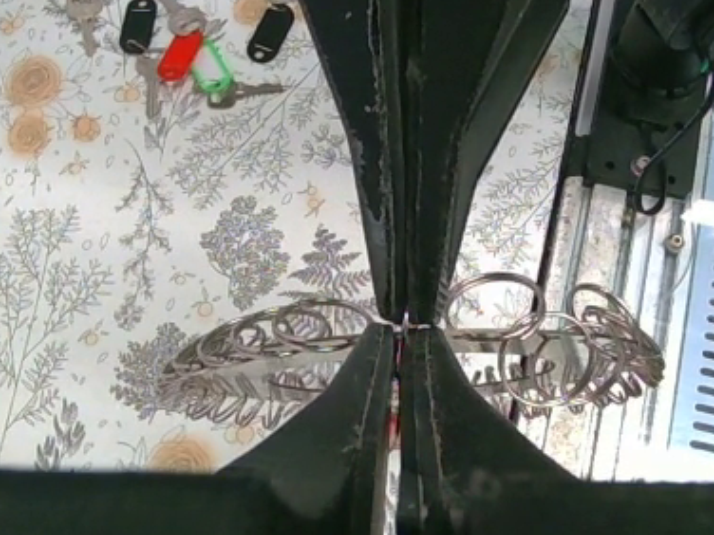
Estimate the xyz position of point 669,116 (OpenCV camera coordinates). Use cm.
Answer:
(20.7, -10.0, 47.2)

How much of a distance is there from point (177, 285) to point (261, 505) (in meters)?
0.45

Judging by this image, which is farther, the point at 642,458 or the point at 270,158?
the point at 270,158

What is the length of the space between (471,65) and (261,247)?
1.240 ft

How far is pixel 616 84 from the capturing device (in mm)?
482

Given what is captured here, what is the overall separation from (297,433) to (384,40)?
6.0 centimetres

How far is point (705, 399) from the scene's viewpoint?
1.421 feet

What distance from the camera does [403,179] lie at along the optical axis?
4.99 inches

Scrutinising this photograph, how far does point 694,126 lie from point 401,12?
42.0cm

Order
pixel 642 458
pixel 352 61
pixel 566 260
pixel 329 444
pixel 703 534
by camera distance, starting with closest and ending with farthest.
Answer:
pixel 703 534, pixel 329 444, pixel 352 61, pixel 642 458, pixel 566 260

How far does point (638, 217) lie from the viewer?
1.535ft

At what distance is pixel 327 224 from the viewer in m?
0.48

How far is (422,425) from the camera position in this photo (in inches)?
3.66

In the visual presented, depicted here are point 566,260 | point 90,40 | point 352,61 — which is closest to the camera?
point 352,61

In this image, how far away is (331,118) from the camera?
1.650 feet

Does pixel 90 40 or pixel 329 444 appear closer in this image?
pixel 329 444

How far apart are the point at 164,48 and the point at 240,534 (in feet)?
1.75

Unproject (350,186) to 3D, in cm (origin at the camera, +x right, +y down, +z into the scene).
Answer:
(-0.4, -5.3, 48.8)

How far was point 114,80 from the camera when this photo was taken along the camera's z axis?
20.58 inches

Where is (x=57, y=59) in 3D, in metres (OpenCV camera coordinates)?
(-0.210, -0.147, 0.530)

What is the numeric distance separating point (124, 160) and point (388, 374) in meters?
0.43

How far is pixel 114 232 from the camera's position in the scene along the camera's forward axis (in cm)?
49.1

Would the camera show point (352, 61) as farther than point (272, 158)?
No
